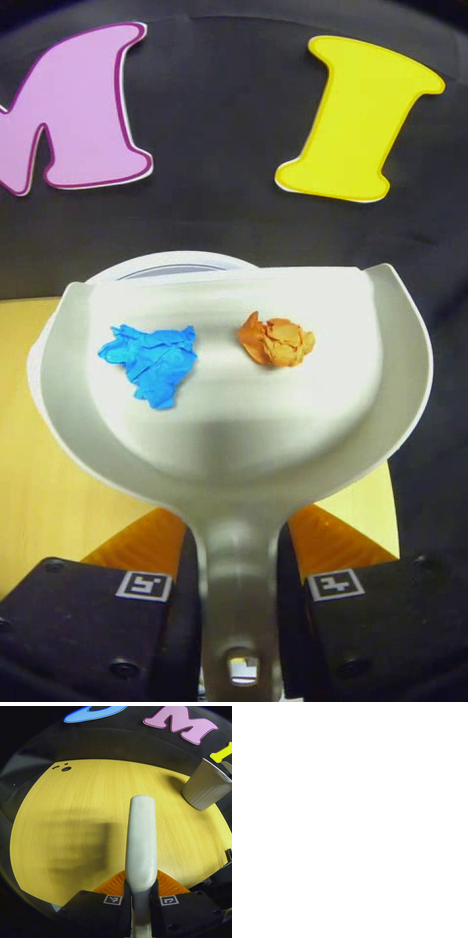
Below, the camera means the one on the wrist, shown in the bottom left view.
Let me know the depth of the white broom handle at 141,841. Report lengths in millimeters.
approx. 114 millimeters
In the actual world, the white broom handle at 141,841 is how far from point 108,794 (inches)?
approx. 10.1 inches
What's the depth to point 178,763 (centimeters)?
approx. 43.9 centimeters
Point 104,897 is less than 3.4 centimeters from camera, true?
no
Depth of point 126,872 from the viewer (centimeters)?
approx. 10.6 centimeters
